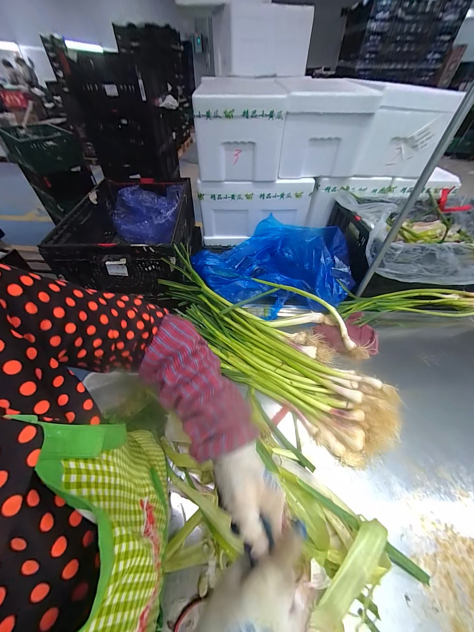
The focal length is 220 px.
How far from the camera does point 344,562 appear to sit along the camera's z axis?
355mm

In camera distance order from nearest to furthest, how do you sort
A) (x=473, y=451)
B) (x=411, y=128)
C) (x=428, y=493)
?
(x=428, y=493) → (x=473, y=451) → (x=411, y=128)

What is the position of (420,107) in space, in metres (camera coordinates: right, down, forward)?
(0.594, -0.673, 0.725)

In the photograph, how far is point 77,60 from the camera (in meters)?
1.29

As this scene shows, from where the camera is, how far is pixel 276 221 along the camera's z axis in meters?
0.95

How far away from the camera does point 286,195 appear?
0.89 meters

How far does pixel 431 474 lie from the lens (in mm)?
483

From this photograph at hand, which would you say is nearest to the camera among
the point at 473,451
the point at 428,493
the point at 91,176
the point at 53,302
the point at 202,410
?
the point at 53,302

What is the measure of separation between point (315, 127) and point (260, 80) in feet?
2.40

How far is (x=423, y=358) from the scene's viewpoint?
0.68 metres

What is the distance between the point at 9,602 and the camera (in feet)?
0.44

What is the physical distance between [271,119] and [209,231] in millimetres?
498

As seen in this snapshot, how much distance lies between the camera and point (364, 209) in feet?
2.50

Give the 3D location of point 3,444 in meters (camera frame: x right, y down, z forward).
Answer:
(-0.131, 0.072, 0.126)

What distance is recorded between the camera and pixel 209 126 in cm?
73.8

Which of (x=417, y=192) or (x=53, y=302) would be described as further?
(x=417, y=192)

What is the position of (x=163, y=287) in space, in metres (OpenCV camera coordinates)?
(-0.251, -0.098, 0.770)

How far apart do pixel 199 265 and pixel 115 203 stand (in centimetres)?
69.0

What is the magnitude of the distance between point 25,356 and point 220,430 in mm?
199

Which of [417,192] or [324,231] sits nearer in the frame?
[417,192]

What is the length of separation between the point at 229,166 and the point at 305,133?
0.27 m

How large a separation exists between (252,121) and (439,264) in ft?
2.39

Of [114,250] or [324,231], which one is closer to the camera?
[114,250]
